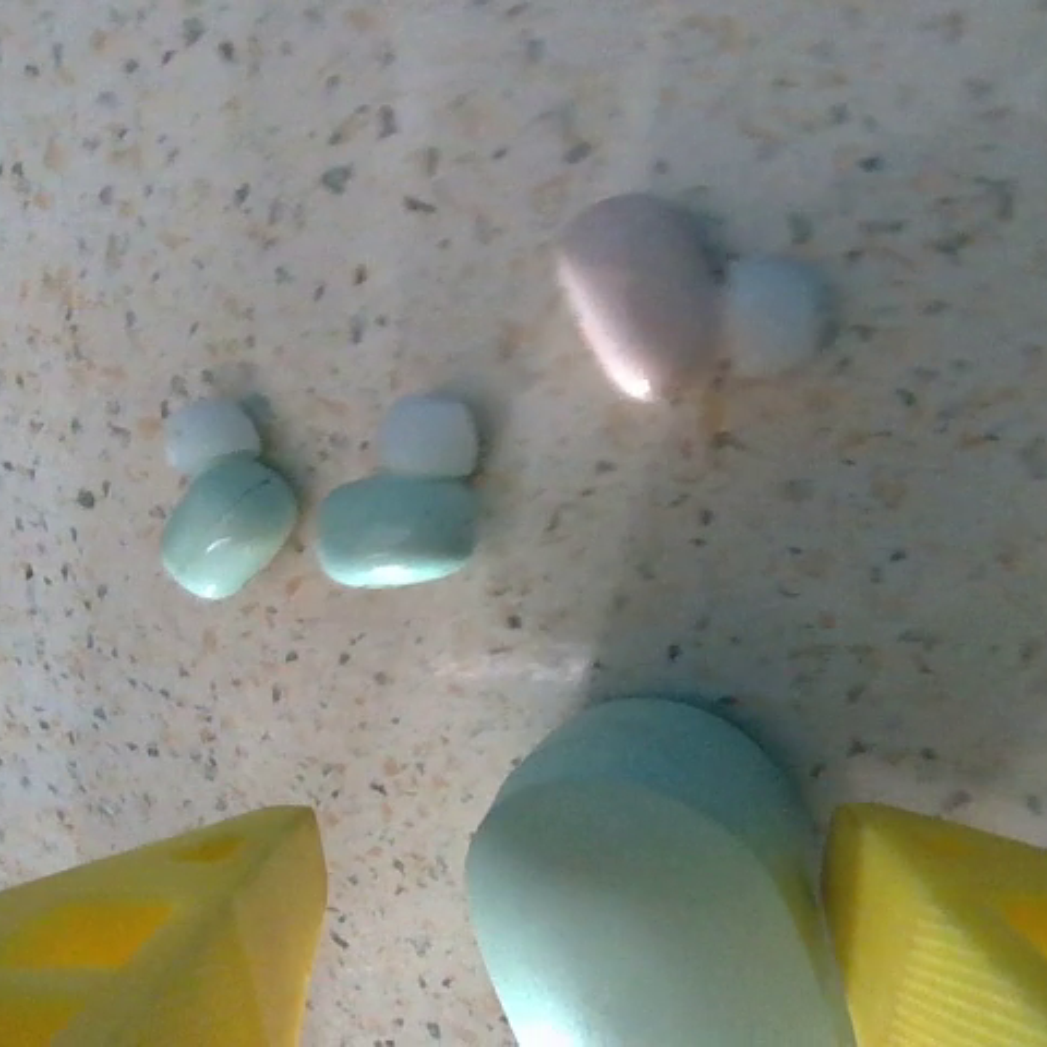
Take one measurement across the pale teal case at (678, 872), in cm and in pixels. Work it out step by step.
True size ≈ 3.6 cm
Edges: (467, 872), (814, 872)
Size in the image = 814 − 467 = 347 px
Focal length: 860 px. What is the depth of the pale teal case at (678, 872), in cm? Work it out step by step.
Depth = focal length × true size ÷ size in the image = 860 × 3.6 ÷ 347 = 8.9 cm
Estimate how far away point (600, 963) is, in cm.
8.3
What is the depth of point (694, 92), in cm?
8.9
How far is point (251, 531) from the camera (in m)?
0.12
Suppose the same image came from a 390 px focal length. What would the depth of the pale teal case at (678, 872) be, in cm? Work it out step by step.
Depth = focal length × true size ÷ size in the image = 390 × 3.6 ÷ 347 = 4.0 cm
